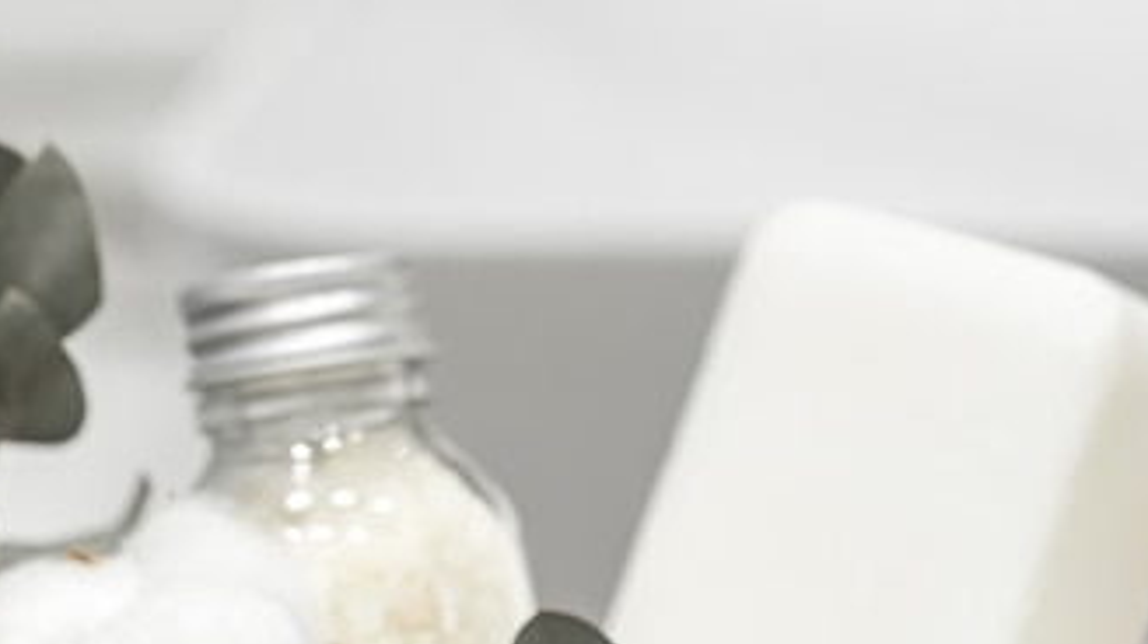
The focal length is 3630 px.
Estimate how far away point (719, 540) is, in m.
0.689
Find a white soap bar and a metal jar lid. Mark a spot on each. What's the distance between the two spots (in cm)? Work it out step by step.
White soap bar: pixel (908, 519), depth ≈ 66.8 cm
Metal jar lid: pixel (302, 316), depth ≈ 62.6 cm
Gap in the image plane ≈ 11.1 cm
Depth gap = 66.8 − 62.6 = 4.2 cm
Total distance = √(gap in the image plane² + depth gap²) = √(11.1² + 4.2²) = 11.9 cm
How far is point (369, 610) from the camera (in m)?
0.625
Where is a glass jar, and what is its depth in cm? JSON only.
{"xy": [365, 488], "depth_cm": 64.0}
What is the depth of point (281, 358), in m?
0.625
